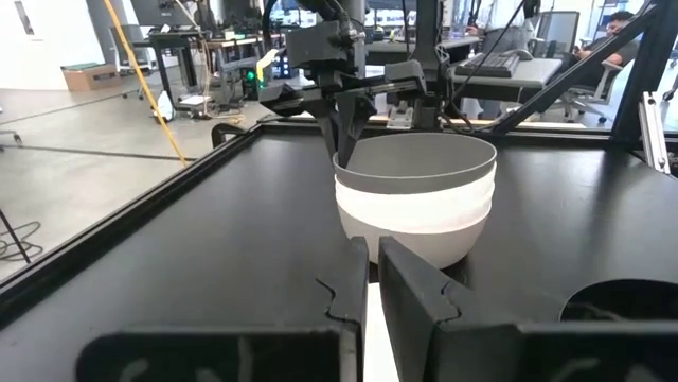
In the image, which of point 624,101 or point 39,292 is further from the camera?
point 624,101

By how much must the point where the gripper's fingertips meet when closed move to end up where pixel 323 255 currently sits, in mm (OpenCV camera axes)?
(-30, 47, 264)

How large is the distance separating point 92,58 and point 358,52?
6.634 m

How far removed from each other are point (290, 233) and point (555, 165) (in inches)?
18.38

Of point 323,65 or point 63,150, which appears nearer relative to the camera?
point 323,65

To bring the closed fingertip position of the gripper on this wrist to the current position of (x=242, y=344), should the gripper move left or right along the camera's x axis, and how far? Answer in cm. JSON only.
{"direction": "left", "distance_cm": 2.0}

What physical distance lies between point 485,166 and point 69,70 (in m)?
6.502

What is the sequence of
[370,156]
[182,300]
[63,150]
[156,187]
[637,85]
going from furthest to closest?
[63,150], [637,85], [156,187], [370,156], [182,300]

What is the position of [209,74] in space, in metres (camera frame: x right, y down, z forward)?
(-1.720, -1.548, 4.425)

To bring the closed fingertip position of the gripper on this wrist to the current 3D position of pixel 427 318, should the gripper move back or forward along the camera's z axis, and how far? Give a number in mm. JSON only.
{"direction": "back", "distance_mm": 47}

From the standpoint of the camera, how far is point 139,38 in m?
4.311

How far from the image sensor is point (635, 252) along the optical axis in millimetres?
364

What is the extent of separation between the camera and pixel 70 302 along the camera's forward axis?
31.8cm

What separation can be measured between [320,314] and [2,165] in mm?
4076

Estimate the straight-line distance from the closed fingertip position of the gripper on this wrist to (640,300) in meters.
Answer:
0.250

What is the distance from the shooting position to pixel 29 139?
136.85 inches

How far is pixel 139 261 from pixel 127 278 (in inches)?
1.08

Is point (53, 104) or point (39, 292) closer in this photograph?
point (39, 292)

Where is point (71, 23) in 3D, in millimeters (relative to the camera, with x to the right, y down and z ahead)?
(-3981, -2507, 4995)

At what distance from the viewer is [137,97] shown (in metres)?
5.077

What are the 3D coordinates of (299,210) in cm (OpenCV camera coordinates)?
(-5.7, 2.2, 45.9)

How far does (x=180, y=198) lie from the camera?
0.498m

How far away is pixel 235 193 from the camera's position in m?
0.509

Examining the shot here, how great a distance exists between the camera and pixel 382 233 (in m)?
0.306

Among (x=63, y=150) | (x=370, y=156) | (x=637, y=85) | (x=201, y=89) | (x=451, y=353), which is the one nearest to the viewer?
(x=451, y=353)

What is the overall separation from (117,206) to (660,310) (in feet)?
8.638

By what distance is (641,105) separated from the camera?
0.596m
